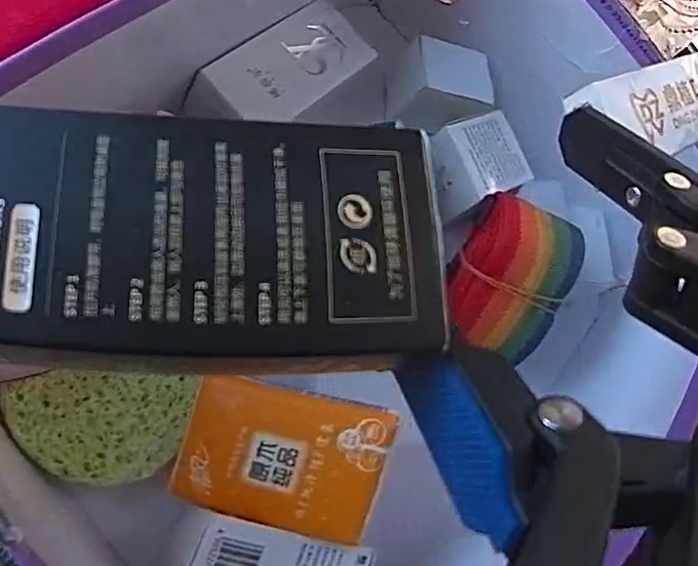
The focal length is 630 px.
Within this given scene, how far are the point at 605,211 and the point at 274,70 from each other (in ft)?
0.66

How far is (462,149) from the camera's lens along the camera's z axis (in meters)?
0.29

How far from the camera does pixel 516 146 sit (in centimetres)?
31.1

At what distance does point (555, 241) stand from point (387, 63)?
14.1 centimetres

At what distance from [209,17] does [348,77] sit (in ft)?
0.28

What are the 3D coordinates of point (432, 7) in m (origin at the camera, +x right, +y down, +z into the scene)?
(0.052, -0.147, 0.326)

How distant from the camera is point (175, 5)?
0.609ft

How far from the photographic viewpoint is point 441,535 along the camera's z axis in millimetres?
285

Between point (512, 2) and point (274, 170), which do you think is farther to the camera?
point (512, 2)

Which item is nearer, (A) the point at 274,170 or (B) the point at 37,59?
(A) the point at 274,170

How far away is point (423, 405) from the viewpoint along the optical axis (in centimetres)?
10.8

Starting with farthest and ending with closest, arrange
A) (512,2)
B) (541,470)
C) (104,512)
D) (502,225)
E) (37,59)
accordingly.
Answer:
1. (512,2)
2. (502,225)
3. (104,512)
4. (37,59)
5. (541,470)

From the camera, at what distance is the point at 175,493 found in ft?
0.73

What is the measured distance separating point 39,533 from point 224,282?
10.3 centimetres

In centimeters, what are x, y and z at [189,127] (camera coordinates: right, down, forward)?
(-2.4, -2.4, 9.2)

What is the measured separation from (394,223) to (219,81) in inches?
7.11

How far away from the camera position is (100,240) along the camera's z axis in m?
0.09

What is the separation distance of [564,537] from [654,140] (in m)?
0.15

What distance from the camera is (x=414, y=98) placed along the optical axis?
0.30m

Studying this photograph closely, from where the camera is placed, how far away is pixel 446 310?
3.93 inches

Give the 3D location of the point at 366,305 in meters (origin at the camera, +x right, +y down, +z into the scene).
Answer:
(0.003, 0.003, 0.095)

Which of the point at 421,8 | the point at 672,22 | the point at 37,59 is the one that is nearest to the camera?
the point at 37,59

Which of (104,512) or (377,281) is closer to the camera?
(377,281)
